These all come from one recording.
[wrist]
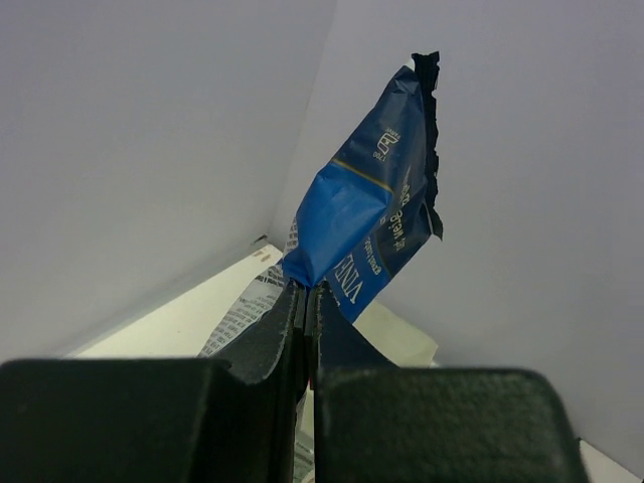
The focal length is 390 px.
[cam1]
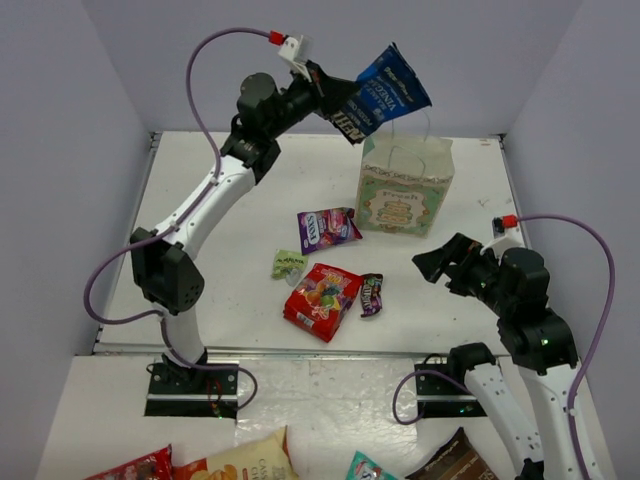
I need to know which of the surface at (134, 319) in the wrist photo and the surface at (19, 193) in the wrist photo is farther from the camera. the surface at (134, 319) in the wrist photo
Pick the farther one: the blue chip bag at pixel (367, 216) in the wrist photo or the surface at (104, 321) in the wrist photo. the surface at (104, 321) in the wrist photo
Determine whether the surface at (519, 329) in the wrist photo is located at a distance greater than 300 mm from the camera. yes
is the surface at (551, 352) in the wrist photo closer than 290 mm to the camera no
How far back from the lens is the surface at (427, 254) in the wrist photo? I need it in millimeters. 741 mm
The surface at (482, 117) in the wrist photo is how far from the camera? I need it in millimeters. 604 mm
